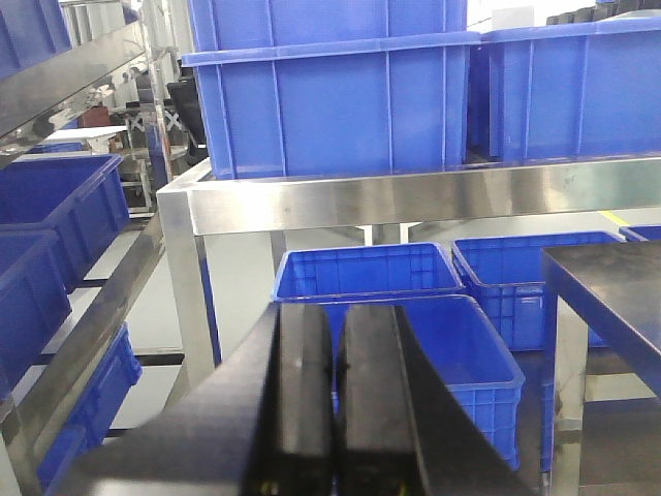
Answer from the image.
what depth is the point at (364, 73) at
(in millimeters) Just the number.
609
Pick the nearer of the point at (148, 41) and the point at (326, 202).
point at (326, 202)
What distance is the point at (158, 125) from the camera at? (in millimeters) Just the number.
1247
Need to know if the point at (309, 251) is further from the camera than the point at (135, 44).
Yes
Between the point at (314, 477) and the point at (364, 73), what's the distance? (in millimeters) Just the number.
577
